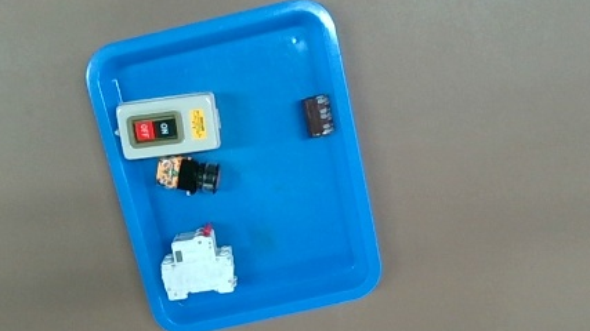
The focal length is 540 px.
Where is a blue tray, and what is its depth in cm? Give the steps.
Location: (290, 208)
Endpoints: (203, 22), (272, 316)
Span in pixels = sqrt((272 - 203)**2 + (316 - 22)**2) = 302 px
Actual span ~ 33.0 cm
Depth = focal length * actual span / span in pixels = 540 * 33.0 / 302 = 59.0 cm
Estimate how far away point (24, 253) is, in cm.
62.5
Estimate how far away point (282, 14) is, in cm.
54.8
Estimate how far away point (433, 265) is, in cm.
62.7
